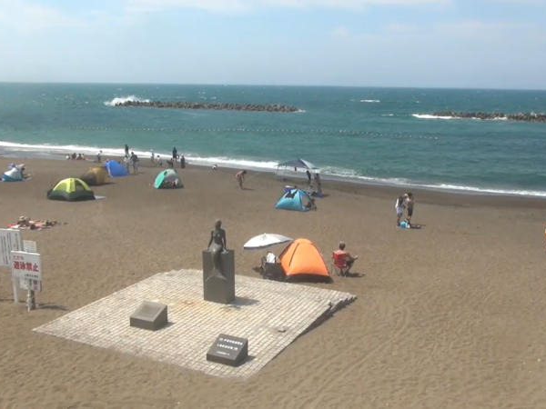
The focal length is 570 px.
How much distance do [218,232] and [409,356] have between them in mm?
4091

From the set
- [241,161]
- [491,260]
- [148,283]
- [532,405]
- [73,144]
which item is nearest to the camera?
[532,405]

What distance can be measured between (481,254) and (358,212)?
7124 millimetres

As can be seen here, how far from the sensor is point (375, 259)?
49.1 feet

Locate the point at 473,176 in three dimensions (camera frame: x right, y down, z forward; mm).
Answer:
(12238, -1692, 34627)

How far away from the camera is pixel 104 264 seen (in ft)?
44.5

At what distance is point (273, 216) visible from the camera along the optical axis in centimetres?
2074

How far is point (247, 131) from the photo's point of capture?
64.1 metres

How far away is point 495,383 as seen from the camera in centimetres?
819

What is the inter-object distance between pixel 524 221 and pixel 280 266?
13172mm

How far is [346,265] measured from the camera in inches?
520

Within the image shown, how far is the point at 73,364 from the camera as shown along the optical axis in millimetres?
8452

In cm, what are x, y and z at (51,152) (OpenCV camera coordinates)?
(-1693, -400, 4381)

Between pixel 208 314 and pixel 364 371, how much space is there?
3.16 m

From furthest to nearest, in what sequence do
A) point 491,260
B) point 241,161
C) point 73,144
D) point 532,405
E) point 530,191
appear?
point 73,144, point 241,161, point 530,191, point 491,260, point 532,405

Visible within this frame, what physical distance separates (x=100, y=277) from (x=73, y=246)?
3.08m

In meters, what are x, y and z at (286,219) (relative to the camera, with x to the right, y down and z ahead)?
(0.47, 0.53, 20.29)

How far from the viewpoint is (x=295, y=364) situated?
8.57m

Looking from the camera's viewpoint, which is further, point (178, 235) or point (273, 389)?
point (178, 235)

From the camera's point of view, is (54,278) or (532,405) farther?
(54,278)

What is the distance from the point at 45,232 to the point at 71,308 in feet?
22.4

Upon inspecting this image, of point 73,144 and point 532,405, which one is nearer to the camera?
point 532,405

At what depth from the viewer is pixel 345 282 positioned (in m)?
12.8
